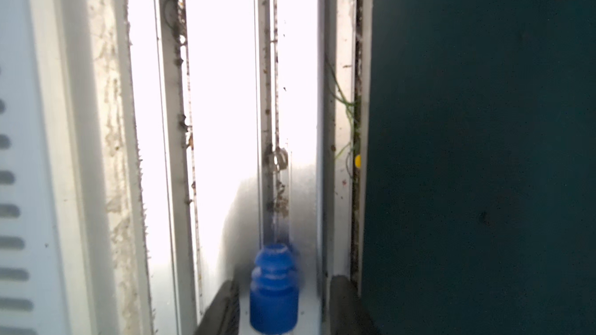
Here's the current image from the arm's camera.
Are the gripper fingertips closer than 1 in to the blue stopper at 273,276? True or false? true
